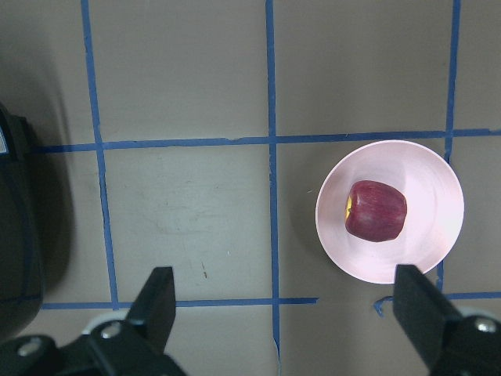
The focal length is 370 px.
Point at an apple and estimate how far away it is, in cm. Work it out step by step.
Location: (376, 210)
Edge pixels: (346, 204), (405, 219)
Span in pixels = sqrt((405 - 346)^2 + (219 - 204)^2) = 61 px
True span ≈ 7.1 cm
Depth = focal length * true span / span in pixels = 370 * 7.1 / 61 = 43.1 cm
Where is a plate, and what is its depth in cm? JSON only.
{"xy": [427, 168], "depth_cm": 49.3}
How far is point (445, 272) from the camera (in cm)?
53.3
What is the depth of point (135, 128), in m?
0.50
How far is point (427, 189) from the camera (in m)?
0.51
